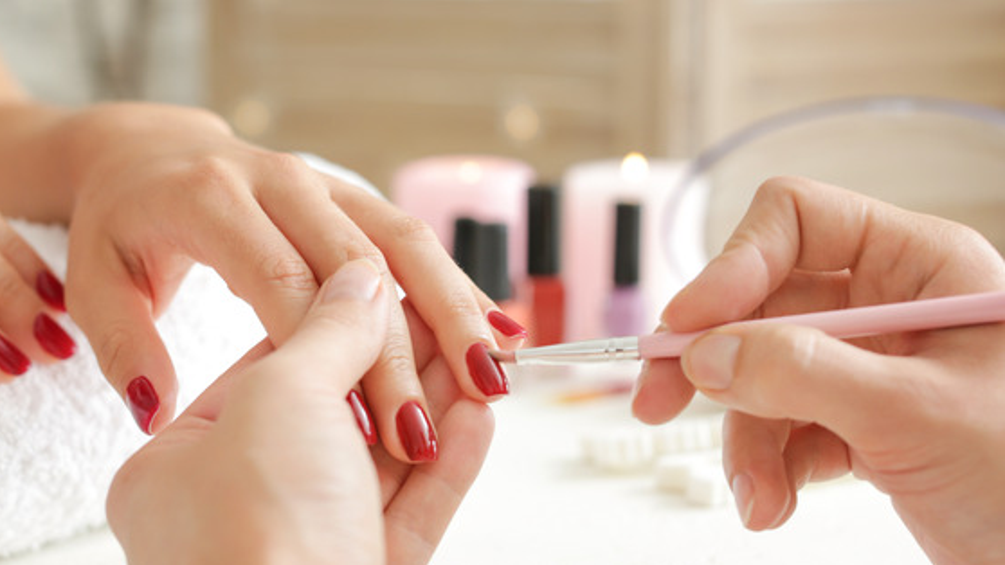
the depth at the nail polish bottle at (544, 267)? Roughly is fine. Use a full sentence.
The depth of the nail polish bottle at (544, 267) is 32 in.

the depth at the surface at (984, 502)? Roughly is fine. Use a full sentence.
The depth of the surface at (984, 502) is 21 in.

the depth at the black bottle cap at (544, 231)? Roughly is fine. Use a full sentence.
The depth of the black bottle cap at (544, 231) is 32 in.

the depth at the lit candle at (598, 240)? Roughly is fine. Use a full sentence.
The depth of the lit candle at (598, 240) is 34 in.

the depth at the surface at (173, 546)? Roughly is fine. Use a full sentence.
The depth of the surface at (173, 546) is 19 in.

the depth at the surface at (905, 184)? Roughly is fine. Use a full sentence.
The depth of the surface at (905, 184) is 33 in.

